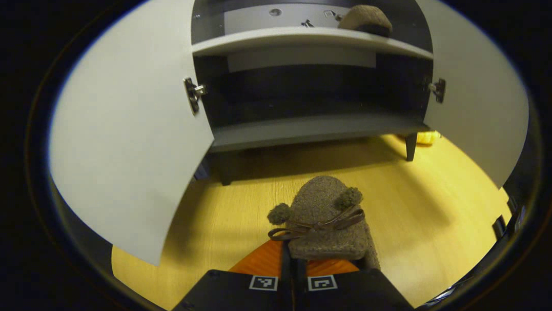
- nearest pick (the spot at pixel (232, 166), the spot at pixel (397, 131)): the spot at pixel (397, 131)
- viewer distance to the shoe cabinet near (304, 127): 0.287 meters
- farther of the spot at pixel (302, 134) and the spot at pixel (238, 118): the spot at pixel (238, 118)
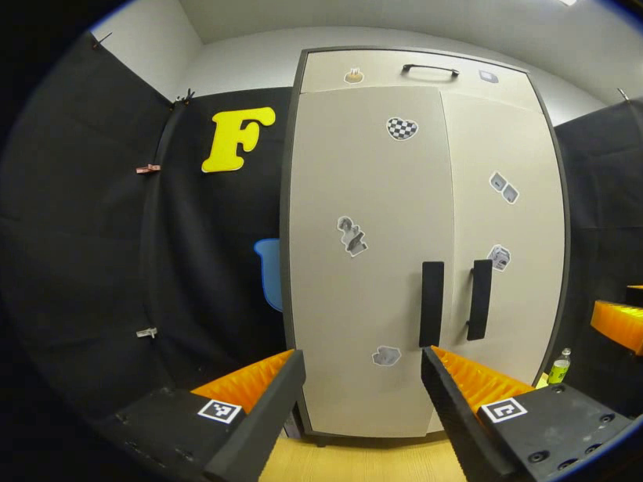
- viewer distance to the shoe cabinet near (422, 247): 0.347 meters
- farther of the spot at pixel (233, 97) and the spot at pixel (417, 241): the spot at pixel (233, 97)
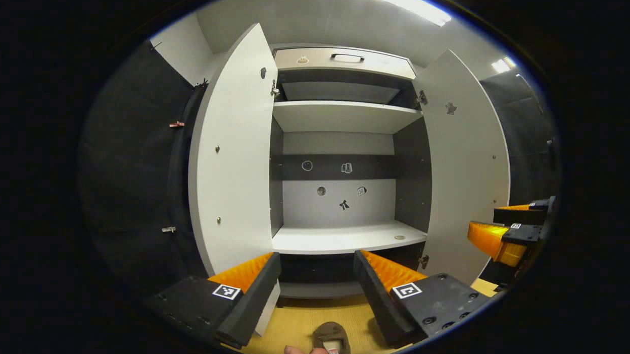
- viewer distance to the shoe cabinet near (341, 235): 0.478 meters
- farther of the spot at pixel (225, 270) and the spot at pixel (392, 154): the spot at pixel (392, 154)
